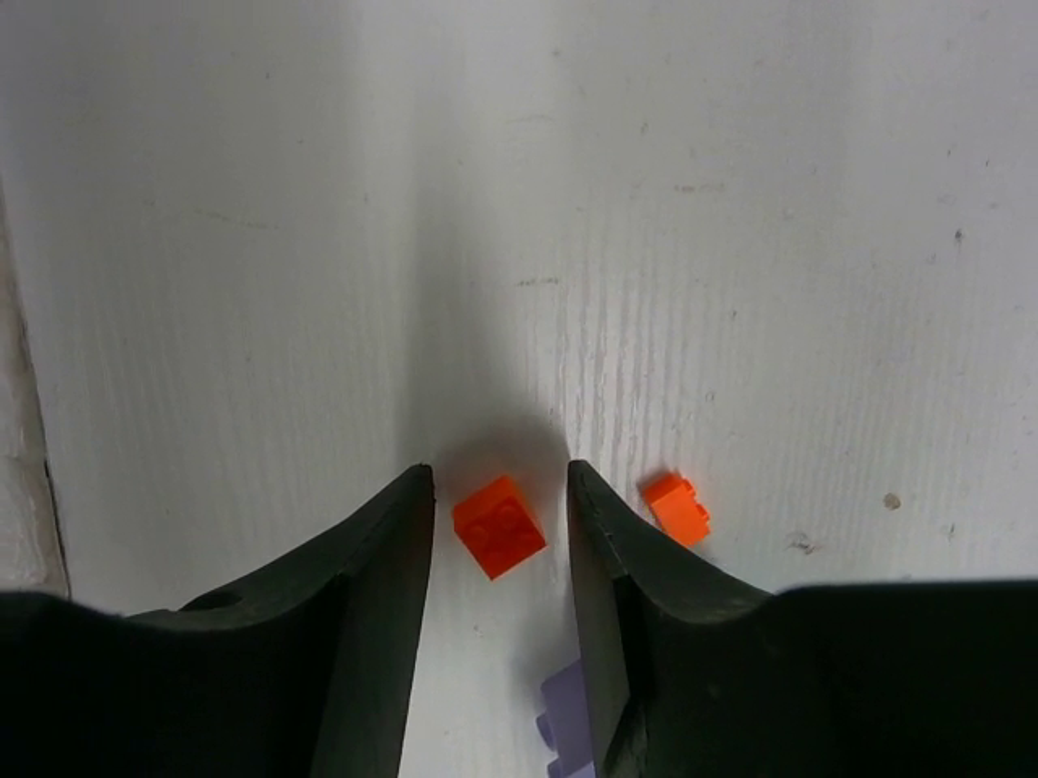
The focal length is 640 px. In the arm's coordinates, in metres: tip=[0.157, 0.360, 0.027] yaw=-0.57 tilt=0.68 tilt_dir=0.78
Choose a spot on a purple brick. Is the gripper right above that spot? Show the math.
Purple brick: pixel (568, 731)
Where the gripper would land: (500, 476)
Error right in the picture: about 0.013 m
Error up in the picture: about -0.059 m
Picture right, in the arm's axes = (cos(yaw), sin(yaw)) = (cos(-0.57), sin(-0.57)) = (0.842, -0.540)
Picture up, in the arm's axes = (-sin(yaw), cos(yaw)) = (0.540, 0.842)
Move = error right * picture right + error up * picture up = 0.013 * (0.842, -0.540) + (-0.059) * (0.540, 0.842) = (-0.021, -0.057) m
New position = tip + move = (0.157, 0.360) + (-0.021, -0.057) = (0.136, 0.303) m
Length of the move = sqrt((-0.021)^2 + (-0.057)^2) = 0.061 m
Lined up (within 0.02 m)? 0.061 >= 0.02, so no
